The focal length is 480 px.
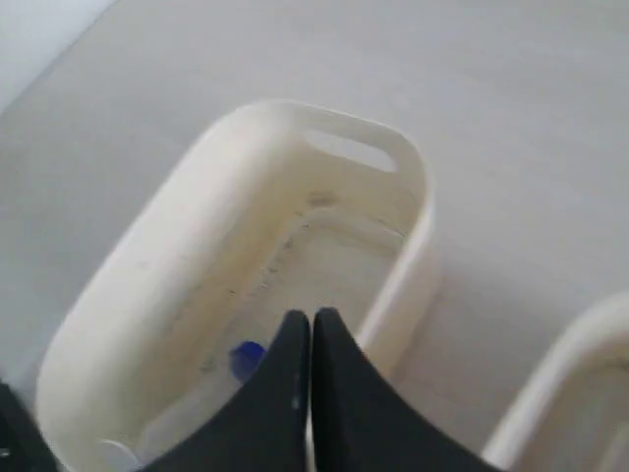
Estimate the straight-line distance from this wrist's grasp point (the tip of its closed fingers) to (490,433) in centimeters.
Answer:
25.0

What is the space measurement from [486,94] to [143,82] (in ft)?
1.37

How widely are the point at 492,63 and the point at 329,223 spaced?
0.21 m

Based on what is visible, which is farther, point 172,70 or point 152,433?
point 172,70

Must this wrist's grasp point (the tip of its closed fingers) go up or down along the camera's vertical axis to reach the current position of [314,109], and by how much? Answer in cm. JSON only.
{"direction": "up", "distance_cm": 10.6}

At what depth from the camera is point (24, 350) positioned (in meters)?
0.49

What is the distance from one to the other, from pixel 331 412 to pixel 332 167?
12.71 inches

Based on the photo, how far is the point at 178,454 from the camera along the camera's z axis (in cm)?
6.1

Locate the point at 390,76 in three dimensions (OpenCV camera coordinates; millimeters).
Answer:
(76, -138, 478)

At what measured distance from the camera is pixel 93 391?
1.165ft

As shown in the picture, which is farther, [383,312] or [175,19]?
[175,19]

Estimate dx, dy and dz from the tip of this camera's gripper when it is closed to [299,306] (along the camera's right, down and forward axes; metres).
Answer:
(-0.011, 0.043, 0.286)

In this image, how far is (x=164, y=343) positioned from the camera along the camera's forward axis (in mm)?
407

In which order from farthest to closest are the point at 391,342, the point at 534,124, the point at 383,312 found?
1. the point at 534,124
2. the point at 391,342
3. the point at 383,312

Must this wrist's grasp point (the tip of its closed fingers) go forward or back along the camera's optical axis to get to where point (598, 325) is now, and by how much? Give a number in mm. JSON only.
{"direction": "forward", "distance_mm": 123}

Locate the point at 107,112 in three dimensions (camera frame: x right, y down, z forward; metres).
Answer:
(-0.259, -0.132, 0.616)

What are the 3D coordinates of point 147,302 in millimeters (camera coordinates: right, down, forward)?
(-130, 67, 383)

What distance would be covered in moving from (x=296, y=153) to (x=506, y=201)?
17.0 centimetres

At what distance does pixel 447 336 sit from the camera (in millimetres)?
350

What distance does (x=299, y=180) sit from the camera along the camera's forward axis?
0.43 meters

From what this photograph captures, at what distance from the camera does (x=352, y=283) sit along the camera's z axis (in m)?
0.40

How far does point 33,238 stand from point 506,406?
0.52 metres

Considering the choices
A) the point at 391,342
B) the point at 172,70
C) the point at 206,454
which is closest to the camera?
the point at 206,454

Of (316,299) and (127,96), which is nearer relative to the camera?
(316,299)

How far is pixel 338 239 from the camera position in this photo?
1.380 ft

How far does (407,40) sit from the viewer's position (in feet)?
1.61

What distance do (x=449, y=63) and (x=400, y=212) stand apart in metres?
0.17
